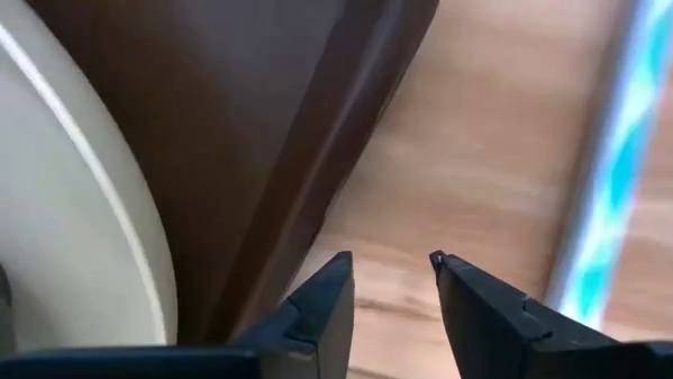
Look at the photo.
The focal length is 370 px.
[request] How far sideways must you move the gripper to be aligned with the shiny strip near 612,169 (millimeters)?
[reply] 59 mm right, approximately.
